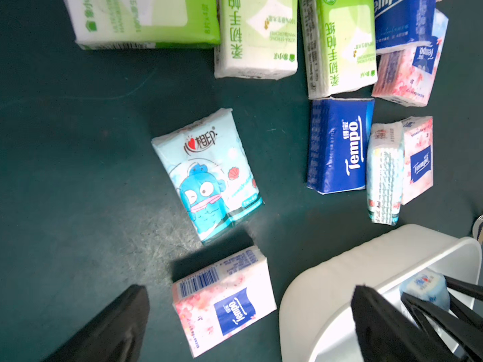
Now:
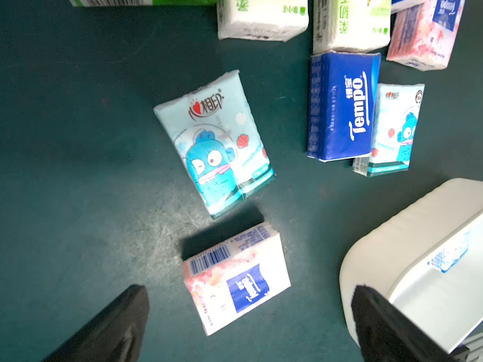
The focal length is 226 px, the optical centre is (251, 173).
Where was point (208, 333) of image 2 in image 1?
[194, 355]
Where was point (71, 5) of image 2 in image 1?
[80, 49]
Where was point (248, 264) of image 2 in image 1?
[236, 288]
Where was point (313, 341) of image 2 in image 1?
out of view
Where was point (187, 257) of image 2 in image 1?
[177, 279]
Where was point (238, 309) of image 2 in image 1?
[225, 331]
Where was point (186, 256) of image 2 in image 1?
[176, 278]
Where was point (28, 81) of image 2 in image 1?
[35, 114]
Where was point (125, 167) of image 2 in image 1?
[121, 193]
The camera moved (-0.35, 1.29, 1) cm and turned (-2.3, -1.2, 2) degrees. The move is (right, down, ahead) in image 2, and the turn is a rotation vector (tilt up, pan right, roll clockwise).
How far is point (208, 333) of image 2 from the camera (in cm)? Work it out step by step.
Same point in image 1: (194, 355)
Lens distortion: small, but non-square pixels can throw off triangulation
Depth ≈ 16.5 cm
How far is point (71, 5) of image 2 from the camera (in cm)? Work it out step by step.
Same point in image 1: (80, 49)
Lens distortion: small, but non-square pixels can throw off triangulation
Depth ≈ 11.5 cm
